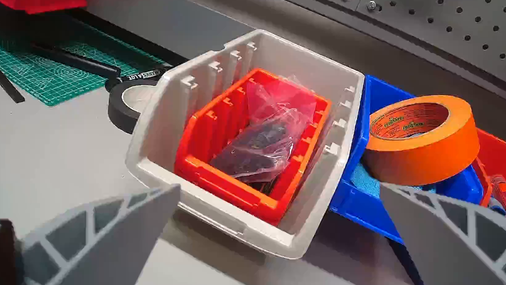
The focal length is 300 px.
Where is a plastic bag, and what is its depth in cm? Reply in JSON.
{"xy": [281, 110], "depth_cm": 34.2}
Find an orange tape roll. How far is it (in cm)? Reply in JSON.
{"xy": [423, 140], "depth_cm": 24.0}
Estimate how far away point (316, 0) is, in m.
0.391
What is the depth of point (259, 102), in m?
0.339
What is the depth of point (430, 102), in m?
0.298
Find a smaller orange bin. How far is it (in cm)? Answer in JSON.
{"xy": [210, 129], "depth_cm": 25.7}
